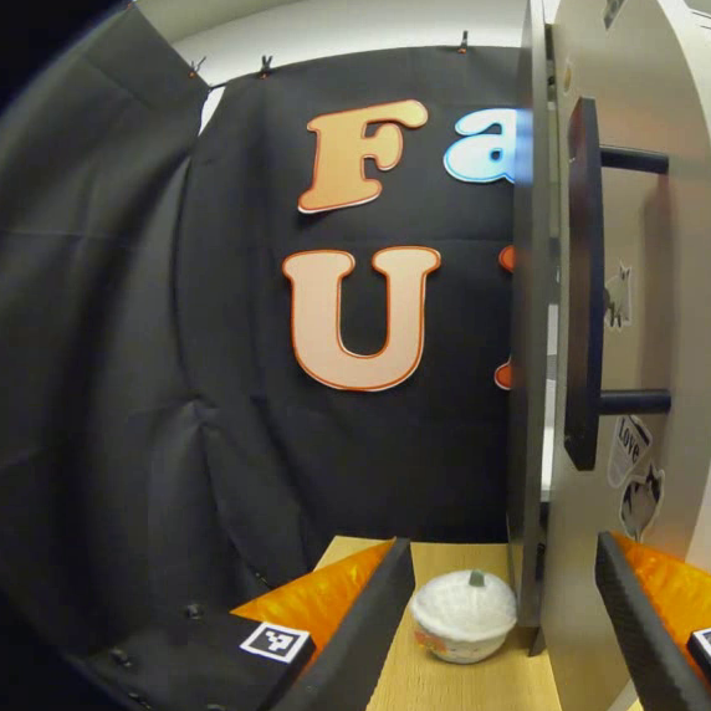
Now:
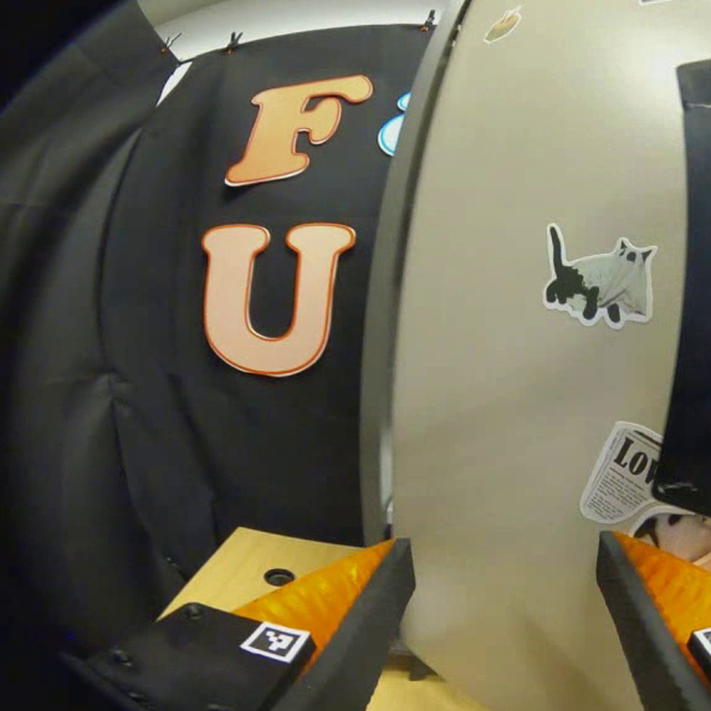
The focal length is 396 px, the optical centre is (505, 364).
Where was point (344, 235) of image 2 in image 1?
[430, 257]
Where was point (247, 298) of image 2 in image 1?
[337, 320]
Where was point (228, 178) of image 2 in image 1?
[301, 205]
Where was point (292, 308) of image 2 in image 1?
[384, 327]
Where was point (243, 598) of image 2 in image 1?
hidden
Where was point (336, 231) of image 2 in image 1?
[421, 254]
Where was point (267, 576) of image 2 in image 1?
hidden
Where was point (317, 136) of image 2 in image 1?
[384, 162]
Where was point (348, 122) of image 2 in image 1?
[412, 147]
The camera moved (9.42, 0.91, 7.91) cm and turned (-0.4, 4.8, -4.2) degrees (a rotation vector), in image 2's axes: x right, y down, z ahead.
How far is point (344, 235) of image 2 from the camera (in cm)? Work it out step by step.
Match in image 1: (430, 257)
Lens distortion: too large to triangulate
Depth by eye ≈ 61.4 cm
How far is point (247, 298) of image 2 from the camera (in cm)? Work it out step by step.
Match in image 1: (337, 320)
Lens distortion: too large to triangulate
Depth by eye ≈ 60.7 cm
